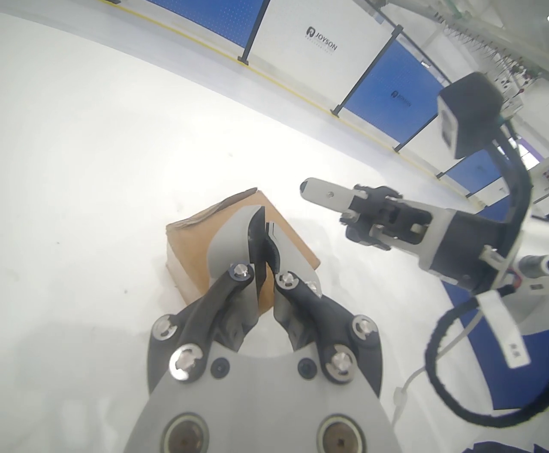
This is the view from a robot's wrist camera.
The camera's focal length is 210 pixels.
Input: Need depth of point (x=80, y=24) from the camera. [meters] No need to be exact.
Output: 1.43 m
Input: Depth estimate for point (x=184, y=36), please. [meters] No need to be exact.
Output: 2.12 m
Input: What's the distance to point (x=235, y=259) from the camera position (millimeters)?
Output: 108 mm
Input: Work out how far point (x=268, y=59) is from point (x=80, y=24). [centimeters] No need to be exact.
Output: 187 cm
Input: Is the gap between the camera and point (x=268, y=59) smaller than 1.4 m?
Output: nope
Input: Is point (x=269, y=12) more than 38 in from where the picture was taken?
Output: yep
